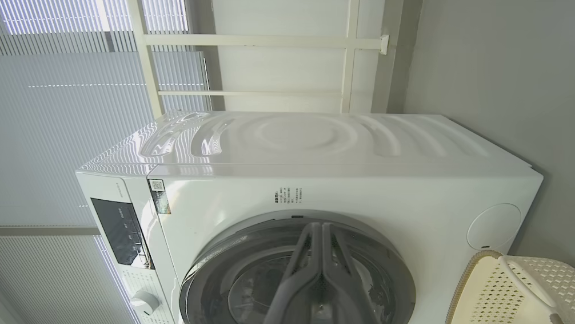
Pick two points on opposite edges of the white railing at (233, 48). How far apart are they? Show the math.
True size ≈ 88.7 cm
Opposite edges: (137, 48), (386, 48)
Apparent size = 386 − 137 = 249 px
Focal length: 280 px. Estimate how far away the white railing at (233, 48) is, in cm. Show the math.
Depth = focal length × true size ÷ apparent size = 280 × 88.7 ÷ 249 = 99.7 cm
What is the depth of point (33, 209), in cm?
133.1
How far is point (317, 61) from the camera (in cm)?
110.7
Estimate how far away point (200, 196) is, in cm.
44.4
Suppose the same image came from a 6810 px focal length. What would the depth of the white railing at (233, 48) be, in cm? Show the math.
Depth = focal length × true size ÷ apparent size = 6810 × 88.7 ÷ 249 = 2425.9 cm
